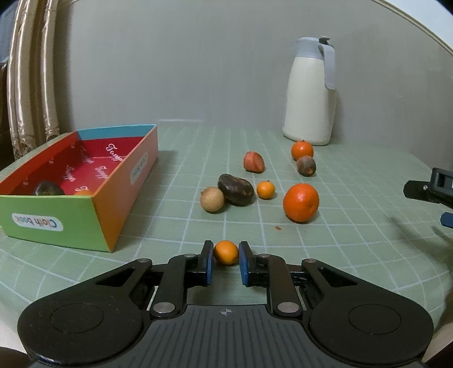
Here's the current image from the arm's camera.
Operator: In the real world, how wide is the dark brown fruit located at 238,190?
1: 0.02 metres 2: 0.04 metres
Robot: 2
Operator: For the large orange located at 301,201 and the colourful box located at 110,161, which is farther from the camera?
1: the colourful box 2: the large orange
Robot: 1
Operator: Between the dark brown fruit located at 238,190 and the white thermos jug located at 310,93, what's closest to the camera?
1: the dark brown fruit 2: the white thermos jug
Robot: 1
